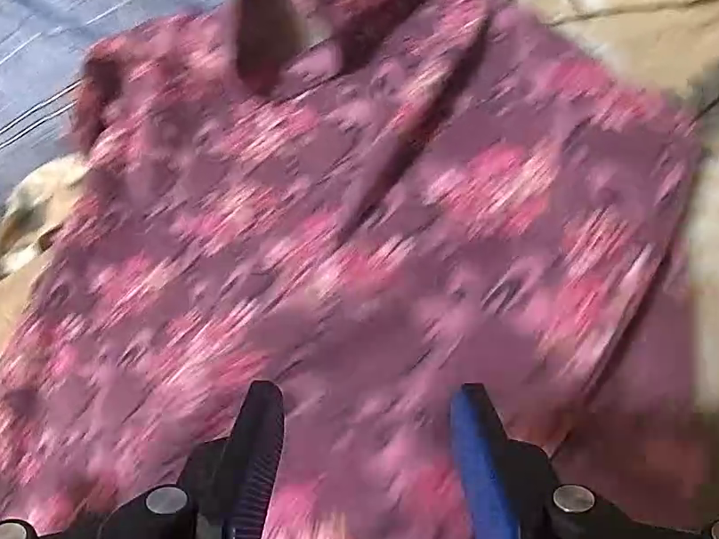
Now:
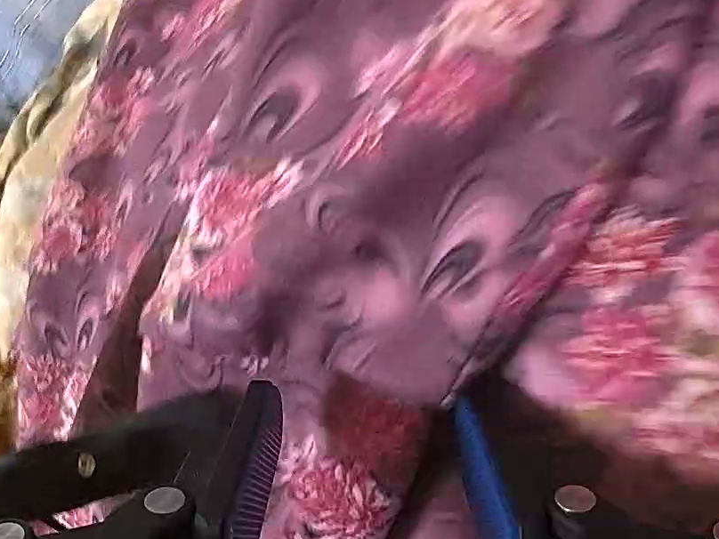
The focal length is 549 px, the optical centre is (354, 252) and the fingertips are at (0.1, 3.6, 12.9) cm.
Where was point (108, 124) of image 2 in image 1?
[37, 363]
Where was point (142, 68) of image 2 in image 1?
[72, 315]
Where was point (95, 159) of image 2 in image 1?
[24, 392]
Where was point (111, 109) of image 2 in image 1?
[41, 349]
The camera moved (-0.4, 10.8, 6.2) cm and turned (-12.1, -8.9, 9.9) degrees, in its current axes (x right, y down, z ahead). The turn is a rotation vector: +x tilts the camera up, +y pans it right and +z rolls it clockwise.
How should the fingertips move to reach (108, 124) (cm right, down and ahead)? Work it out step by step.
Match in image 1: (37, 363)
Lens distortion: too large to triangulate
Depth by eye ≈ 28.6 cm
Right of the camera ≈ -14.1 cm
Down from the camera ≈ -7.3 cm
From the fingertips = (right, down, depth) - fingertips = (-14.1, -7.3, 28.6) - (0.1, 3.6, 12.9) = (-14.2, -10.9, 15.7) cm
Between the fingers? no
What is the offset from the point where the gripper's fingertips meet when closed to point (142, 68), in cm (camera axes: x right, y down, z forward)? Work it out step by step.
Match in image 1: (72, 315)
Lens distortion: too large to triangulate
Depth by eye ≈ 29.7 cm
Right of the camera ≈ -12.6 cm
Down from the camera ≈ -11.0 cm
From the fingertips = (right, down, depth) - fingertips = (-12.6, -11.0, 29.7) - (0.1, 3.6, 12.9) = (-12.7, -14.6, 16.8) cm
Between the fingers? no
